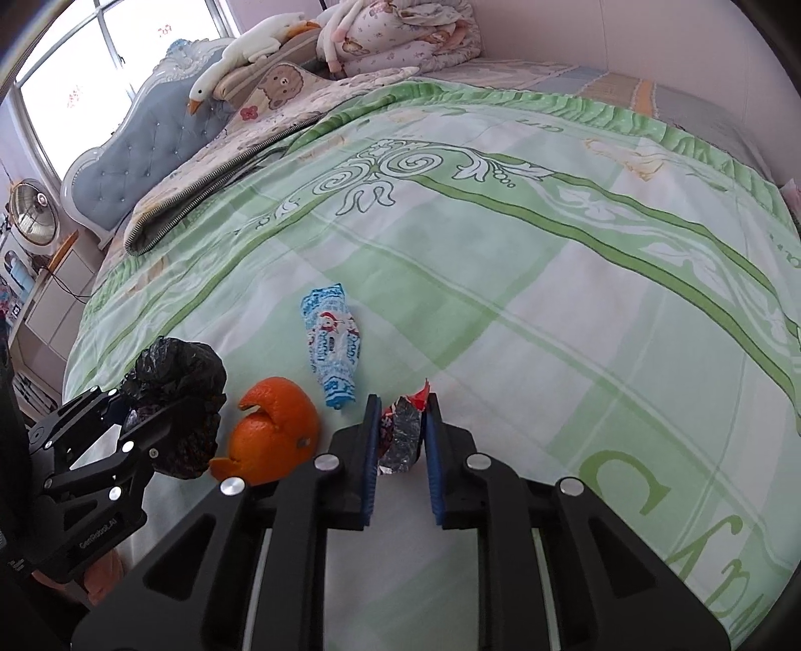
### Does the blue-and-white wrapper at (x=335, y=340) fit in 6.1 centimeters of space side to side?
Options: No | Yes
Yes

